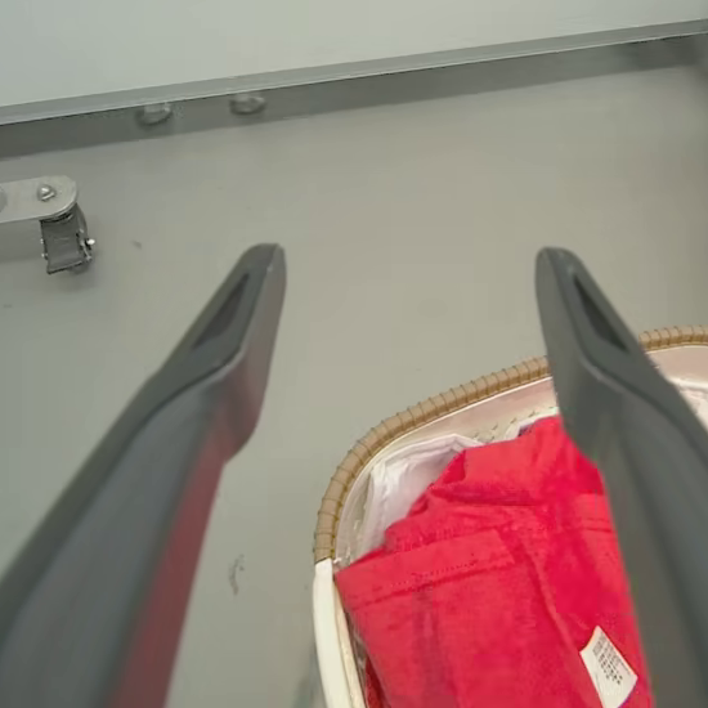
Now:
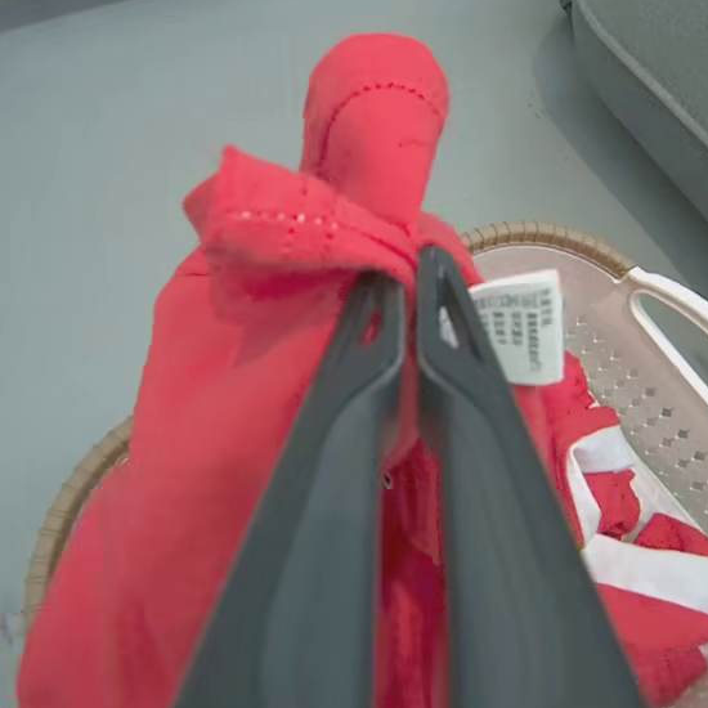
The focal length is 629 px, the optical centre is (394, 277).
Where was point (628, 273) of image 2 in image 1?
out of view
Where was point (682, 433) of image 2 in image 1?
out of view
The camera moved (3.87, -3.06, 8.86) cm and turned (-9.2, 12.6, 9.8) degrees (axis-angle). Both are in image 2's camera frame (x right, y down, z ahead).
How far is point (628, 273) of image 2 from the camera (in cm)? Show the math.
Same point in image 1: out of view, so can't triangulate
Depth by eye: about 32.6 cm
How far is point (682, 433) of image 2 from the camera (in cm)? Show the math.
Same point in image 1: out of view, so can't triangulate
Depth by eye: about 33.4 cm
